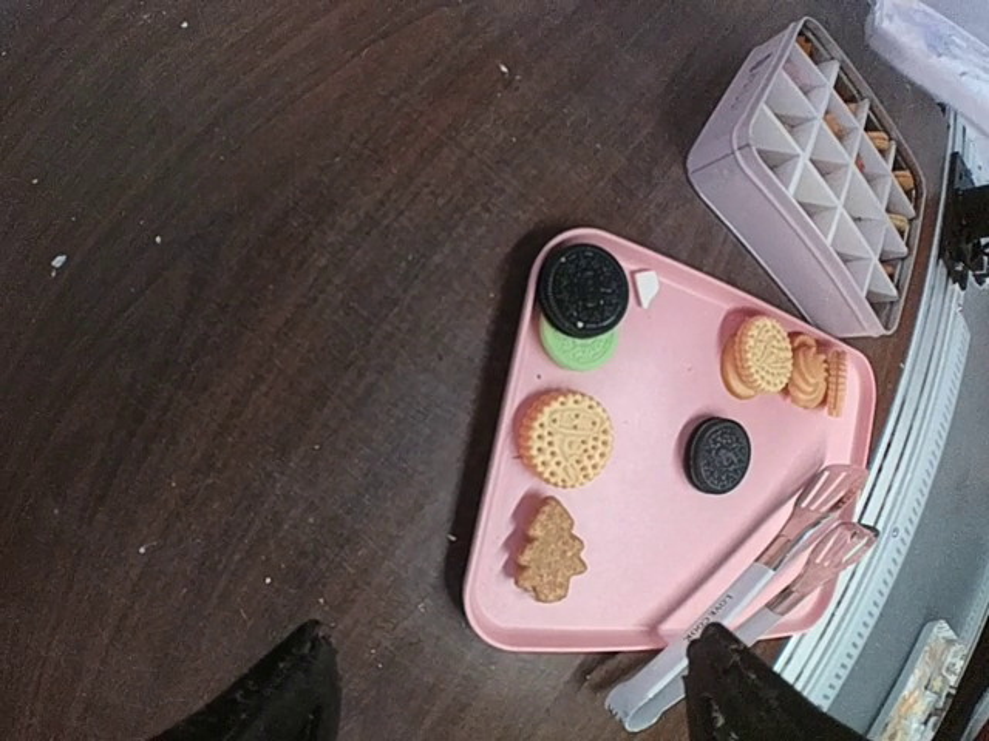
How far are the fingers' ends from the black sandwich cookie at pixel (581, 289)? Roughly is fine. Right now, the black sandwich cookie at pixel (581, 289) is 18 centimetres from the gripper tips.
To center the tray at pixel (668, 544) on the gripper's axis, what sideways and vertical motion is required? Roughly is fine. The in-plane displacement from the gripper axis to the tray at pixel (668, 544) amounts to 9 centimetres right and 12 centimetres down.
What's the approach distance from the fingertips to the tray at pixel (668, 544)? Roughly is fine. The tray at pixel (668, 544) lies ahead of the gripper tips, along the gripper axis, by 16 centimetres.
